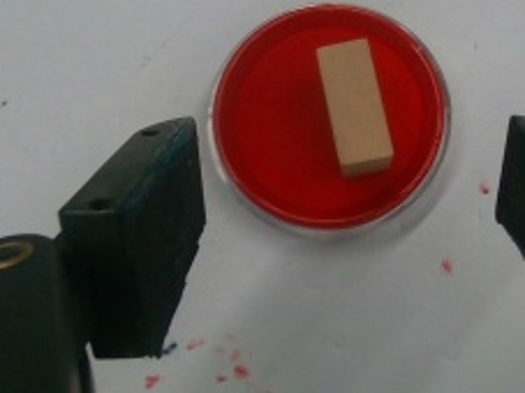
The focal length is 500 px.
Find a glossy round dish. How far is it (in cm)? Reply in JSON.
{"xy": [276, 139], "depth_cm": 16.5}
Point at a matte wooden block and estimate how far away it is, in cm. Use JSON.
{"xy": [352, 107], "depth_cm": 13.9}
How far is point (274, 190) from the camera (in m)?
0.162
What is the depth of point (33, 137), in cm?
18.4
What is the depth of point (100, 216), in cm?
7.1
